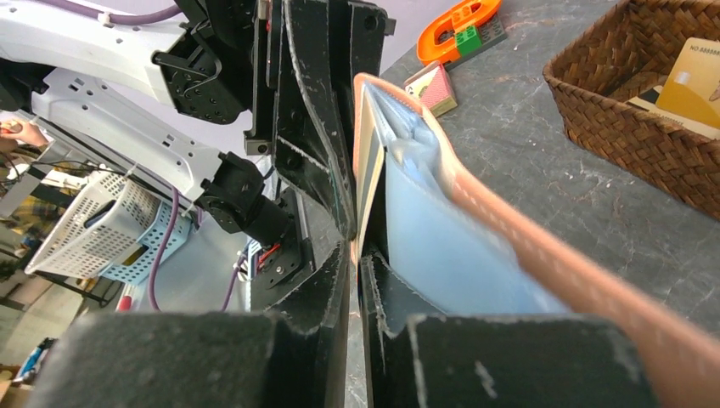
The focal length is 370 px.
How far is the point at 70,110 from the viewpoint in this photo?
387 mm

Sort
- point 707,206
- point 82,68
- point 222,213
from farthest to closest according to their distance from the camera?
point 222,213 > point 82,68 > point 707,206

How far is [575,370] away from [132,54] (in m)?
0.368

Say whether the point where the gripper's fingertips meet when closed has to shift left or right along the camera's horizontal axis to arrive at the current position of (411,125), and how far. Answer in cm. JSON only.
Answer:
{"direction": "right", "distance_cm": 2.0}

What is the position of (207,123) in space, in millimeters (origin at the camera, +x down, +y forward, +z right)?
(-169, 757, -312)

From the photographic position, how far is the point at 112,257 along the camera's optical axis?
784 millimetres

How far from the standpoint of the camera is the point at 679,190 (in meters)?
0.250

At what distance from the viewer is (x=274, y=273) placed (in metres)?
0.518

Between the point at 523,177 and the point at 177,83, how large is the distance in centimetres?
32.5

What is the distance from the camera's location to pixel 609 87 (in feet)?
1.112

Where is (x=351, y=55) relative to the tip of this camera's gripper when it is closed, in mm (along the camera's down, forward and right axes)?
(-96, 46, -2)

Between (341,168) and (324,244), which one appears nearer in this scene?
(341,168)

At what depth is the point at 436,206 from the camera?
121mm

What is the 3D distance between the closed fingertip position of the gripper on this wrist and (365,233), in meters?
0.008

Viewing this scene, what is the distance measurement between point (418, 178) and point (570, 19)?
1.504 ft

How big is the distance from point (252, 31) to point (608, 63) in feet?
1.002

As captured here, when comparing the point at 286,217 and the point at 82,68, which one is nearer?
the point at 82,68

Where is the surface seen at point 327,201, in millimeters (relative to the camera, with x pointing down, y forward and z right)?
(-2, 200, -17)

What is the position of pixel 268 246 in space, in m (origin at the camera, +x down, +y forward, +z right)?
(0.063, 0.555, -0.135)

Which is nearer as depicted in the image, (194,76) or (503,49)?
(194,76)

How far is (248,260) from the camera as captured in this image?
597 millimetres

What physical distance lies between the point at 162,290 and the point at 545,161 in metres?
0.751

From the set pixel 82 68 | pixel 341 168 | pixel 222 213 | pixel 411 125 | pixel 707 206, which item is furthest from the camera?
pixel 222 213

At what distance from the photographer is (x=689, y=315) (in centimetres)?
22.3

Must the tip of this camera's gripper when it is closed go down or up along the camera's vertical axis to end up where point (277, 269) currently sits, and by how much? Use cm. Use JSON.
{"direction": "down", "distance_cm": 7.4}

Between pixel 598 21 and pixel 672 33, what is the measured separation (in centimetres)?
5.4

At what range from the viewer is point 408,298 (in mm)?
86
